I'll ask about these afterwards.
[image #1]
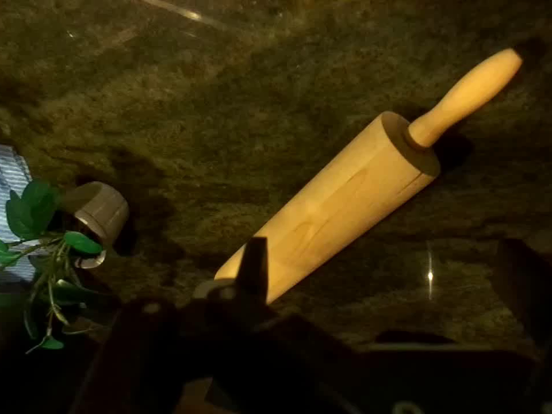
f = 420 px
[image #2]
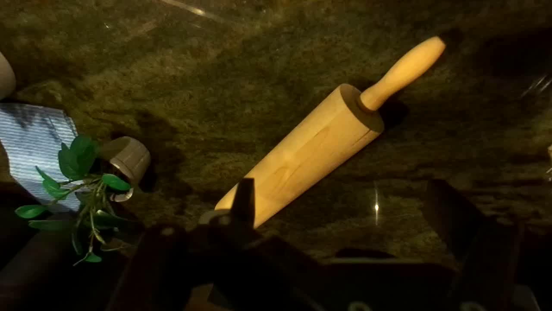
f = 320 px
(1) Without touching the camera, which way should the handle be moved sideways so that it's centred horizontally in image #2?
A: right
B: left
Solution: B
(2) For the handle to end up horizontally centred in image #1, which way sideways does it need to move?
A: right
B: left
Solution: B
